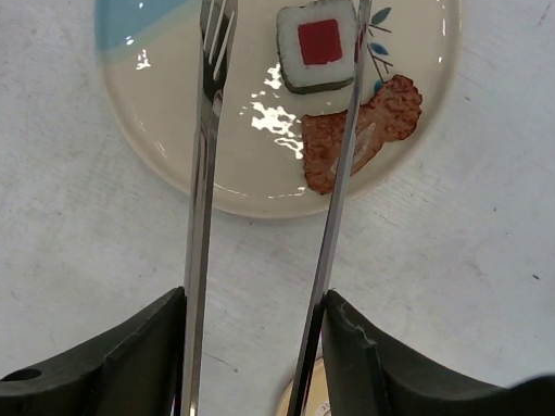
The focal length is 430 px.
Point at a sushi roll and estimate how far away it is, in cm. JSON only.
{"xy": [316, 33], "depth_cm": 21.8}
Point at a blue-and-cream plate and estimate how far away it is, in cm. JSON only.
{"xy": [147, 22], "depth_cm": 24.6}
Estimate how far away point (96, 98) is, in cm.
26.1
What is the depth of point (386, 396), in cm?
6.8
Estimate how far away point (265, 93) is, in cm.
24.9
